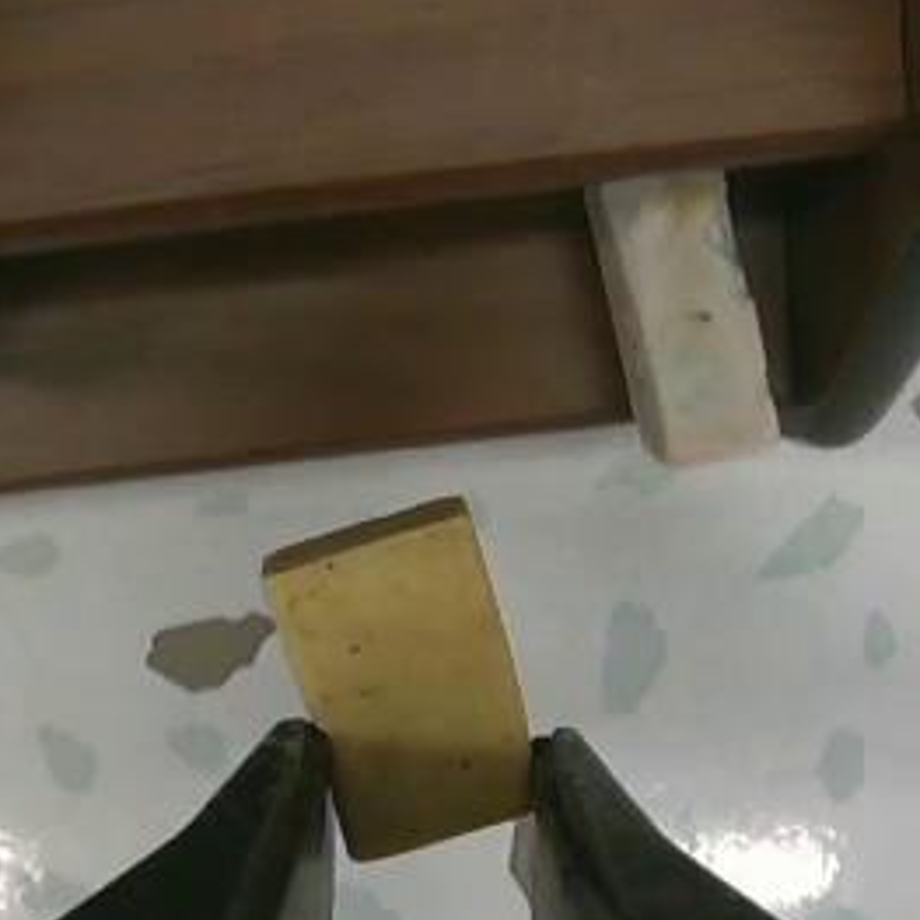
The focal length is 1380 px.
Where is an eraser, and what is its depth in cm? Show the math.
Pixel: (390, 673)
Edge pixels: (358, 527), (453, 834)
Span in the image = sqrt((453 - 358)^2 + (834 - 527)^2) = 321 px
True span ≈ 3.3 cm
Depth = focal length * true span / span in the image = 1380 * 3.3 / 321 = 14.2 cm
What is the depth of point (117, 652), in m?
0.208
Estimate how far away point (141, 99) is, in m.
0.112
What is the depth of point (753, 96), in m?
0.112
